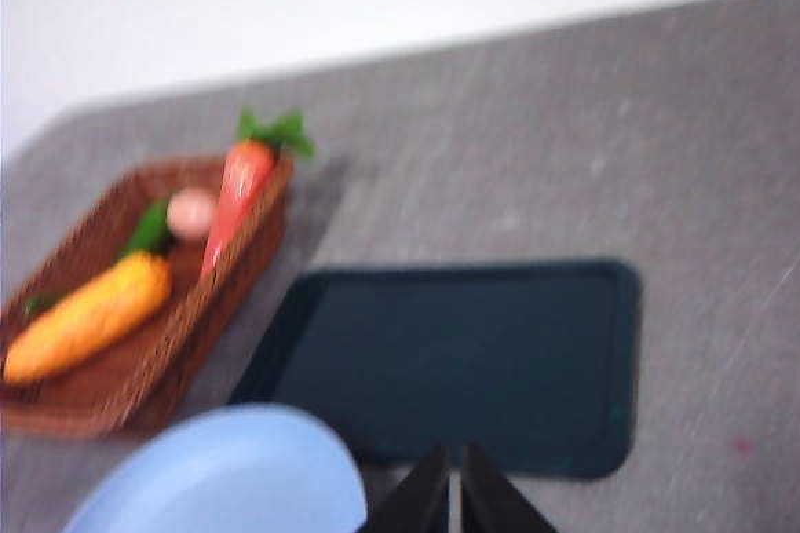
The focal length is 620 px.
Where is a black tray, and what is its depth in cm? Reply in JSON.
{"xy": [453, 364], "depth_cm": 40.2}
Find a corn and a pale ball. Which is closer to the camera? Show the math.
Corn: pixel (86, 320), depth ~ 47.7 cm
Pale ball: pixel (189, 211), depth ~ 54.4 cm
Comparison: 47.7 < 54.4
Closer: corn
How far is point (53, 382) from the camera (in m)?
0.49
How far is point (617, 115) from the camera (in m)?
0.54
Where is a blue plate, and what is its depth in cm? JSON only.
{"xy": [192, 522], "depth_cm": 38.1}
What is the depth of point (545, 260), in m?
0.44
